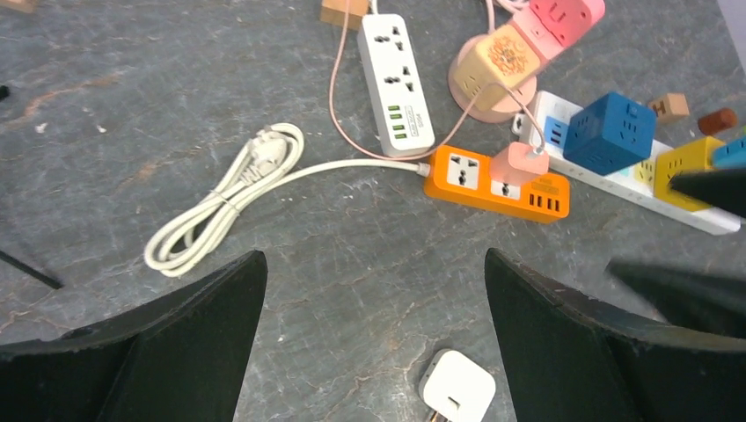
1. If this camera image were flipped horizontally once, which side of the white socket strip at [387, 54] would the pink plug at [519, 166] be on: left or right?
Left.
2. To put a marker next to the white socket strip at [387, 54] on the side farthest from the pink plug, should it go on the left or right of the white socket strip at [387, 54] in the photo?
Left.
